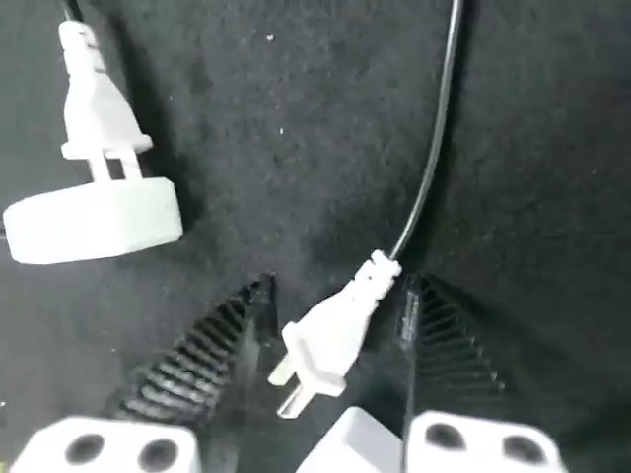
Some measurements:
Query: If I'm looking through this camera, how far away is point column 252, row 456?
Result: 16.3 centimetres.
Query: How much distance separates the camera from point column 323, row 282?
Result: 13.6 centimetres.
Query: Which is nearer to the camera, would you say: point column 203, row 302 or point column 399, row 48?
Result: Point column 399, row 48.
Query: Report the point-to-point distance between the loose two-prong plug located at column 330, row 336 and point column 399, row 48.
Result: 7.7 centimetres.
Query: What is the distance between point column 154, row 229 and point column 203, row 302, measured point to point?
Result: 3.3 centimetres.
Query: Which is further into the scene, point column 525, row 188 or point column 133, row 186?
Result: Point column 133, row 186.
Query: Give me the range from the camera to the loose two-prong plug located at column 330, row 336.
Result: 12.2 centimetres.
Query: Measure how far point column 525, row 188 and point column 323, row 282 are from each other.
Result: 6.1 centimetres.
